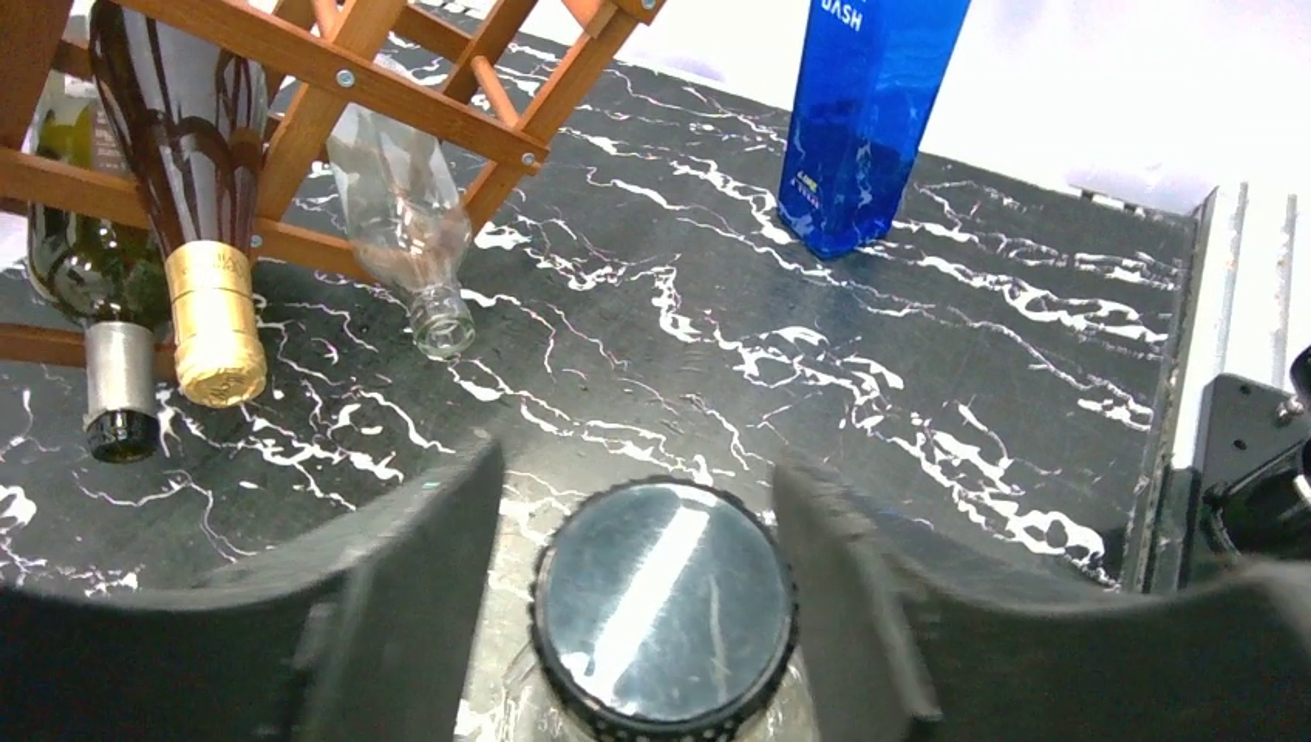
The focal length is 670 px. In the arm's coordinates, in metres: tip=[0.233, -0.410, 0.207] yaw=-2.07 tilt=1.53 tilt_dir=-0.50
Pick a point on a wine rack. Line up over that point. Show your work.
Wine rack: at (325, 57)
Where the gripper would land: (643, 673)
Error right in the image ≈ -0.141 m
Error up in the image ≈ 0.219 m
Image right, in the arm's axes = (cos(yaw), sin(yaw)) = (cos(-2.07), sin(-2.07)) = (-0.479, -0.878)
Image up, in the arm's axes = (-sin(yaw), cos(yaw)) = (0.878, -0.479)
Move = error right * image right + error up * image up = -0.141 * (-0.479, -0.878) + 0.219 * (0.878, -0.479) = (0.260, 0.019) m
Target = tip + move = (0.233, -0.410) + (0.260, 0.019) = (0.493, -0.391) m
Distance to move = sqrt(0.260^2 + 0.019^2) = 0.261 m
Already lined up (within 0.02 m)? 0.261 >= 0.02, so no
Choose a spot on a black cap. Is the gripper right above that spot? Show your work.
Black cap: at (124, 428)
Where the gripper would land: (643, 673)
Error right in the image ≈ -0.252 m
Error up in the image ≈ 0.099 m
Image right, in the arm's axes = (cos(yaw), sin(yaw)) = (cos(-2.07), sin(-2.07)) = (-0.479, -0.878)
Image up, in the arm's axes = (-sin(yaw), cos(yaw)) = (0.878, -0.479)
Move = error right * image right + error up * image up = -0.252 * (-0.479, -0.878) + 0.099 * (0.878, -0.479) = (0.208, 0.174) m
Target = tip + move = (0.233, -0.410) + (0.208, 0.174) = (0.441, -0.236) m
Distance to move = sqrt(0.208^2 + 0.174^2) = 0.271 m
Lined up (within 0.02 m)? 0.271 >= 0.02, so no
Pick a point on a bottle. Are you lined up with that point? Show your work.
Bottle: at (880, 42)
Where the gripper would land: (643, 673)
Error right in the image ≈ 0.121 m
Error up in the image ≈ 0.257 m
Image right, in the arm's axes = (cos(yaw), sin(yaw)) = (cos(-2.07), sin(-2.07)) = (-0.479, -0.878)
Image up, in the arm's axes = (-sin(yaw), cos(yaw)) = (0.878, -0.479)
Move = error right * image right + error up * image up = 0.121 * (-0.479, -0.878) + 0.257 * (0.878, -0.479) = (0.168, -0.229) m
Target = tip + move = (0.233, -0.410) + (0.168, -0.229) = (0.401, -0.639) m
Distance to move = sqrt(0.168^2 + (-0.229)^2) = 0.284 m
Lined up (within 0.02 m)? 0.284 >= 0.02, so no
